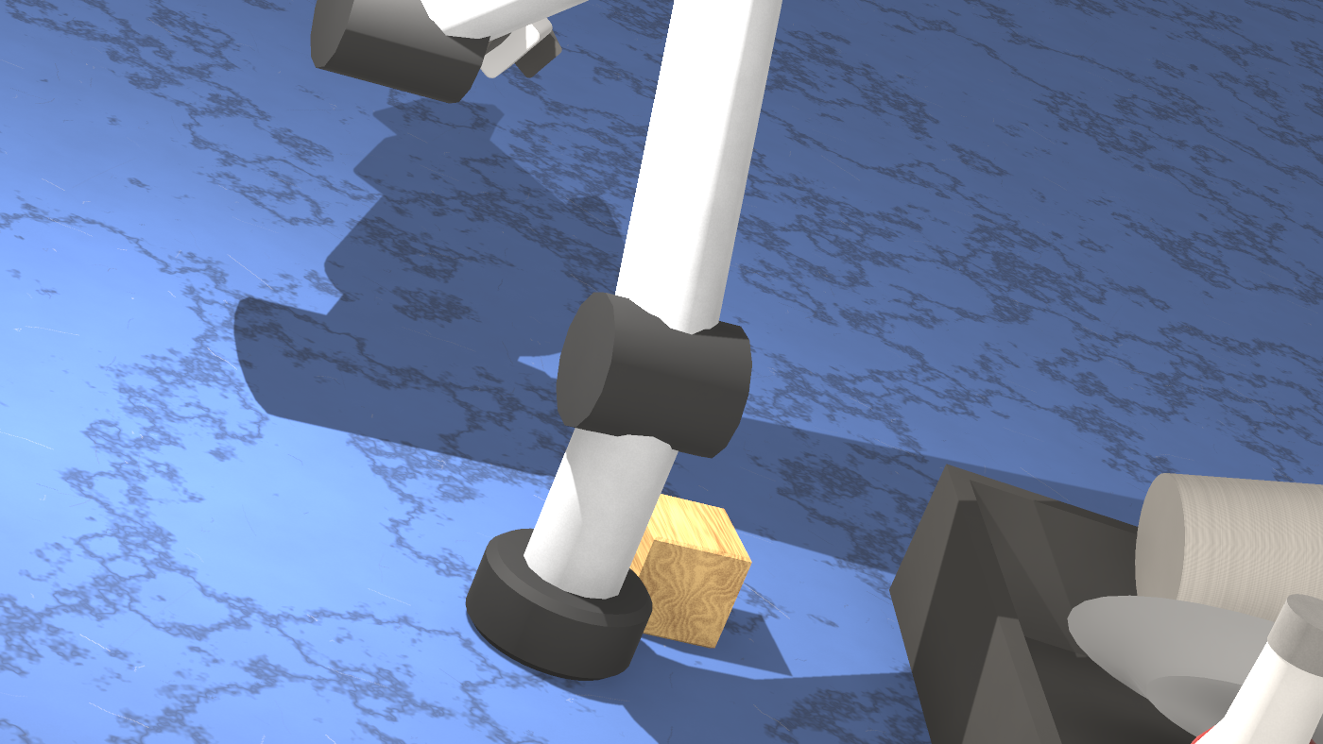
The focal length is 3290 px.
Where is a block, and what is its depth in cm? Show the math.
Position in the image: (690, 570)
Endpoints: (660, 636), (714, 507)
Size in pixels = sqrt((714 - 660)^2 + (636 - 507)^2) = 140 px
True size ≈ 6.8 cm
Distance from the camera = focal length * true size / size in pixels = 3290 * 6.8 / 140 = 159.8 cm
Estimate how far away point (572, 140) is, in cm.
214.8
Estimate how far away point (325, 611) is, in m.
1.424
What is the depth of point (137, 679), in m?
1.311
